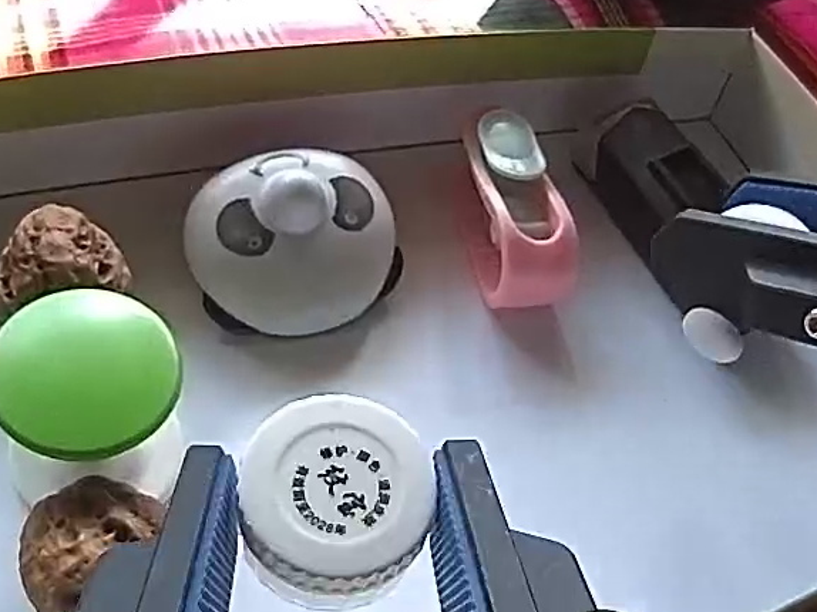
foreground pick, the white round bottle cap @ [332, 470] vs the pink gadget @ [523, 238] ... white round bottle cap
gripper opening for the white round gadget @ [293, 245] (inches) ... 1.7
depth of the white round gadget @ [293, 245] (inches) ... 7.1
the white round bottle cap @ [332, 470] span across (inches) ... 1.0
